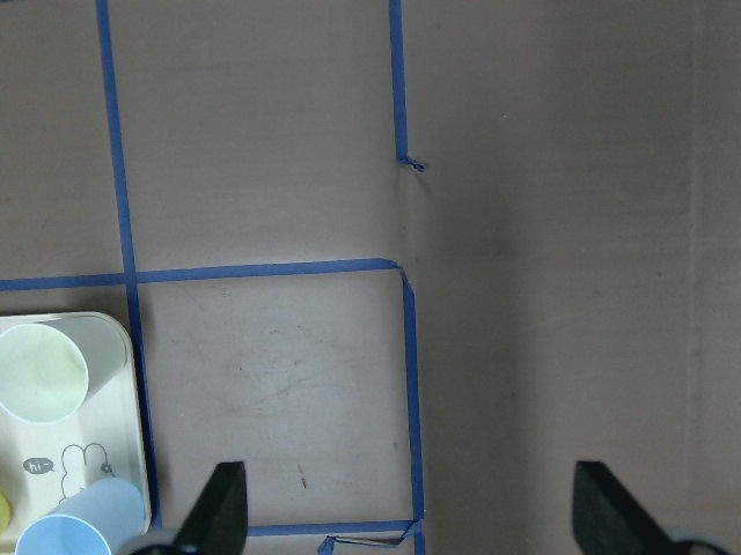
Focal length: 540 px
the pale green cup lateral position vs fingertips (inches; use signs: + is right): -11.3
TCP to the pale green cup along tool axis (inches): 10.7
